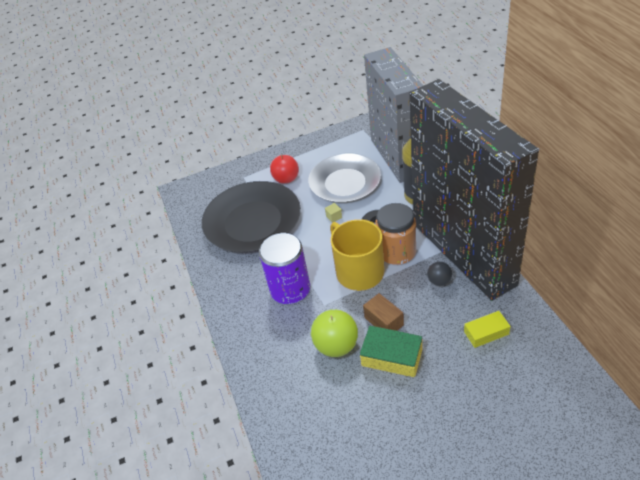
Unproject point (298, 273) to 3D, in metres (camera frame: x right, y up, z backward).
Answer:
(-0.036, -0.056, -1.093)

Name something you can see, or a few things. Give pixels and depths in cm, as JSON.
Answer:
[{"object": "ball", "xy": [439, 273], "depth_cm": 110.0}, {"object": "block", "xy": [486, 329], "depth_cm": 103.0}]

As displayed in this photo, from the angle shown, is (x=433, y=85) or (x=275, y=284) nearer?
(x=433, y=85)

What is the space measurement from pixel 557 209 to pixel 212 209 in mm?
847

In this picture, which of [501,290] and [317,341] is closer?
[317,341]

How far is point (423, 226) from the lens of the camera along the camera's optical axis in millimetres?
1200

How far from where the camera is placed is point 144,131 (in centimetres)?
320.0

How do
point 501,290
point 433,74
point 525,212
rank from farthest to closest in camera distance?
point 433,74 → point 501,290 → point 525,212

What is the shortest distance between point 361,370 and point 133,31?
3.466 m

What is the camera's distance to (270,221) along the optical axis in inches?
50.63

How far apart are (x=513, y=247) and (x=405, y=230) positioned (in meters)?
0.184

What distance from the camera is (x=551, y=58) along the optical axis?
140.1 cm

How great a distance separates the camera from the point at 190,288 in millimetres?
2455

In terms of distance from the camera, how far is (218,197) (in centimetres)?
132.9

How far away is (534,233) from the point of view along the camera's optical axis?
1.744m

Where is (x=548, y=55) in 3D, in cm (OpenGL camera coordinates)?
(49.3, 39.8, -140.7)

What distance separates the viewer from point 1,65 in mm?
3847

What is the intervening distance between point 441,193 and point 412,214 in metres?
0.067
